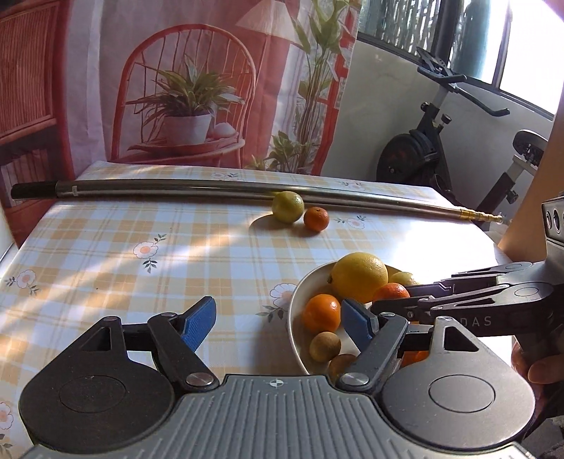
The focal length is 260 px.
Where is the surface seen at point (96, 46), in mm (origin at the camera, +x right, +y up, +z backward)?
(-375, 399, -336)

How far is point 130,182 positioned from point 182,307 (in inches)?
9.58

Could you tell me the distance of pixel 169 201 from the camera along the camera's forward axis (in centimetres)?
38.4

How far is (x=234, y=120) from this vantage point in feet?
2.404

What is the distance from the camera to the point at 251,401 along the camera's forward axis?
0.173 ft

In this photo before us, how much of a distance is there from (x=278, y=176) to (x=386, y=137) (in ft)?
4.289

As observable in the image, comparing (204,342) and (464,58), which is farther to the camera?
(464,58)

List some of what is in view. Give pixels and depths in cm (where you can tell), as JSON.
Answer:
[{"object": "hanging cloth", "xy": [197, 88], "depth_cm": 58.1}, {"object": "window", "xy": [522, 46]}, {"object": "exercise bike", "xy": [437, 142], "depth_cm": 106.3}]

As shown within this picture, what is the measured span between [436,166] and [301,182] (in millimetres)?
959

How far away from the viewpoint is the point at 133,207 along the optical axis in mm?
356

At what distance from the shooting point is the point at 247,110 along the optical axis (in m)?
0.744

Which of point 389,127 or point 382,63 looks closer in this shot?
point 382,63

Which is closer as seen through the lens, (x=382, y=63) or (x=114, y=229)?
(x=114, y=229)

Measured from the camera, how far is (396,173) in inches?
52.89

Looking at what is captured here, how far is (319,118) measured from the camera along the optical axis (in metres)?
0.985

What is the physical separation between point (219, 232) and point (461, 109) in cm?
149.9

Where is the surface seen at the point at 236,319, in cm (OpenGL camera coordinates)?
(-3.9, -7.6, -24.1)

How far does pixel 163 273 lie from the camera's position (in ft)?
0.882
